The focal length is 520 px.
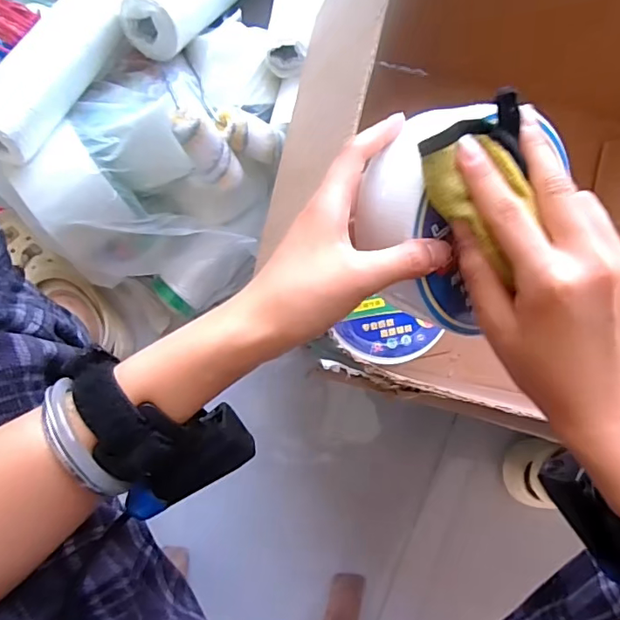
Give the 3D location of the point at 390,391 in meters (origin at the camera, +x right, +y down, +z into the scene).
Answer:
(0.060, 0.061, 0.386)

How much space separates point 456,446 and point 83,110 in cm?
61.0

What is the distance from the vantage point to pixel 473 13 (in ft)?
2.345

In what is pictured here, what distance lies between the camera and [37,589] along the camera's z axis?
11.11 inches

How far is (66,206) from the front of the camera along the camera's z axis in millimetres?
538

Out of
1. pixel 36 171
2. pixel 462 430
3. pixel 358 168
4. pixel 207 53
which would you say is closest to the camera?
pixel 358 168

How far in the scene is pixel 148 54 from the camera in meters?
0.589

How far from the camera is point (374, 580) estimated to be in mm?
696

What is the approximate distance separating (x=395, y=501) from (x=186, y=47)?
643 millimetres

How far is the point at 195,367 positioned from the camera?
0.240 m

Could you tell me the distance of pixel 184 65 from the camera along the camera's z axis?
60.0cm

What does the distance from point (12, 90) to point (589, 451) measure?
1.826 ft

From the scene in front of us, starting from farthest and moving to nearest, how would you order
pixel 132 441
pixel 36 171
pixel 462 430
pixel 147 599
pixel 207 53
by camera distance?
pixel 462 430, pixel 207 53, pixel 36 171, pixel 147 599, pixel 132 441

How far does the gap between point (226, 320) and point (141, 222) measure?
38.3cm

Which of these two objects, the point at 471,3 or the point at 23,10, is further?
the point at 471,3

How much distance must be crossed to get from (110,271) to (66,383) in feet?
1.344

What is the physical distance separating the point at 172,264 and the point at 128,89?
206 mm

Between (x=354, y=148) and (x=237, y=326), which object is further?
(x=354, y=148)

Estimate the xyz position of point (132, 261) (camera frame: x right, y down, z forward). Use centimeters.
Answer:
(-21.8, -5.9, 63.7)

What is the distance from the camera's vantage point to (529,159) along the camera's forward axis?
0.800ft

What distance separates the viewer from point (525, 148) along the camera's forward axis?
24.6 cm

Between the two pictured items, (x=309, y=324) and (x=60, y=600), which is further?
(x=60, y=600)

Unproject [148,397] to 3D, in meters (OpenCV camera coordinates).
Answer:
(-0.073, 0.040, 0.237)
